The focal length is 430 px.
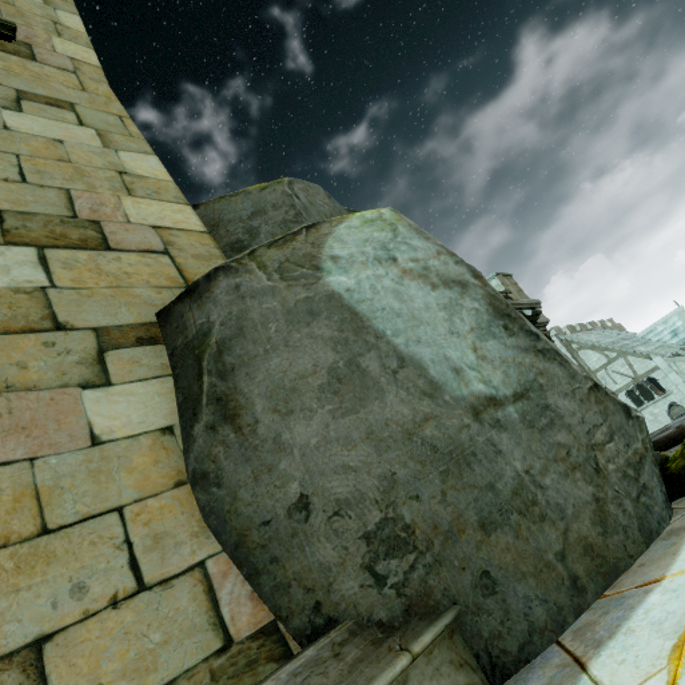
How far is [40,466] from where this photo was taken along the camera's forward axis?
179 cm

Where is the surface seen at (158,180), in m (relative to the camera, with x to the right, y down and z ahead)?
(-1.50, -1.33, 3.57)

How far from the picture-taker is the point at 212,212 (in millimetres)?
4294

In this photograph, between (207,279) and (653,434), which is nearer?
(207,279)

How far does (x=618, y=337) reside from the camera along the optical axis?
42.8 m

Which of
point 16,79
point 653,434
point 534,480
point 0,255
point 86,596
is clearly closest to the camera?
point 86,596

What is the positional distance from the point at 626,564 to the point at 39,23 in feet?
21.4

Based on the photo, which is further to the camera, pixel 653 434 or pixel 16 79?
pixel 653 434

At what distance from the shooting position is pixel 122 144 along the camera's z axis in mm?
3676

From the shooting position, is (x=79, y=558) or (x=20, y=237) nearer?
(x=79, y=558)

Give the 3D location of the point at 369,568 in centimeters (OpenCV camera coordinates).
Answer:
(12, 97, 188)

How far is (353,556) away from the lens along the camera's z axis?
1.90m

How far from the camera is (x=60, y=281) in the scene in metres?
2.44

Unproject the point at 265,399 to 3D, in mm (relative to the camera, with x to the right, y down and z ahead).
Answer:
(-375, 279, 2150)

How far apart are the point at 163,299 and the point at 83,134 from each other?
6.21ft

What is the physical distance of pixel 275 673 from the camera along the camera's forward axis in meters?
1.59

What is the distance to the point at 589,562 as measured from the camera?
2.01 metres

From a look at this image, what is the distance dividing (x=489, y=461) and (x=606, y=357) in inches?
1632

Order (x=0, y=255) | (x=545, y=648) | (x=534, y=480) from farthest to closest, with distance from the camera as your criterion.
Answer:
1. (x=0, y=255)
2. (x=534, y=480)
3. (x=545, y=648)

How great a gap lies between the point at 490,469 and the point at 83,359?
2.07 meters

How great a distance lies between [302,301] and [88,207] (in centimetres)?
171

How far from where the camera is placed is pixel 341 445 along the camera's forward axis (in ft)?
6.81

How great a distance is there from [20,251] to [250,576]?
6.90 feet
